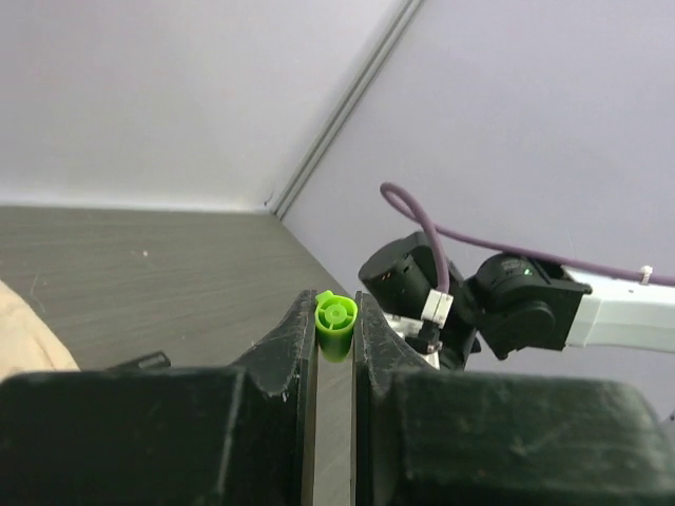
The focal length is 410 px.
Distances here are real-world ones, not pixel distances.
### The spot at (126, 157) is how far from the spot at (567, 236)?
around 29.4 inches

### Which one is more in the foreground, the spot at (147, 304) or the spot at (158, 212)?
the spot at (147, 304)

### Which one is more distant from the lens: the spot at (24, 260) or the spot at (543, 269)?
the spot at (24, 260)

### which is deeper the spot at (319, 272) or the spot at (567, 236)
the spot at (319, 272)

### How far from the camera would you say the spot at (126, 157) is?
around 25.1 inches

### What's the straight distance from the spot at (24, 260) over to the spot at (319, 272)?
around 20.5 inches

